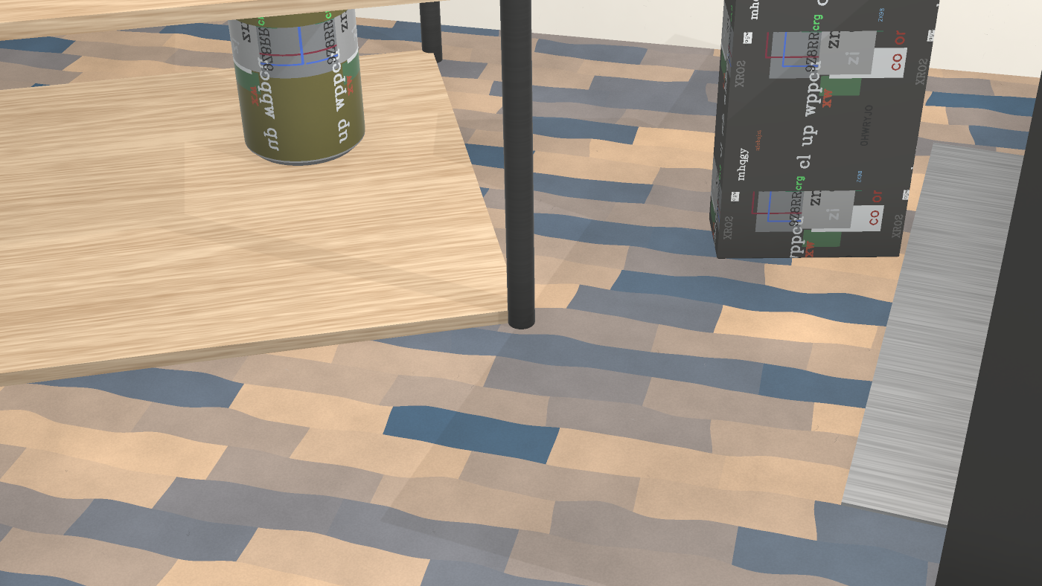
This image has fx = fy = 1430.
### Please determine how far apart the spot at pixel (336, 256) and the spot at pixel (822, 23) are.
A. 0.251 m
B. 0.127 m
A

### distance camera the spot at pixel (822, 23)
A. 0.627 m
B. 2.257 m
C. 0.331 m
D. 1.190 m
A

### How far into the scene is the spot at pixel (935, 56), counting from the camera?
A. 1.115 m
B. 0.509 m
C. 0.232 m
A

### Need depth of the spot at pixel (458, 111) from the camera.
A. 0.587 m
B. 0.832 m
B

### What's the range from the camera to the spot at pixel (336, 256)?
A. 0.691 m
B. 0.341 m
A

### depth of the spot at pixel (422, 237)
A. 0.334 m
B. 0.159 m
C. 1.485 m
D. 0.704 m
D

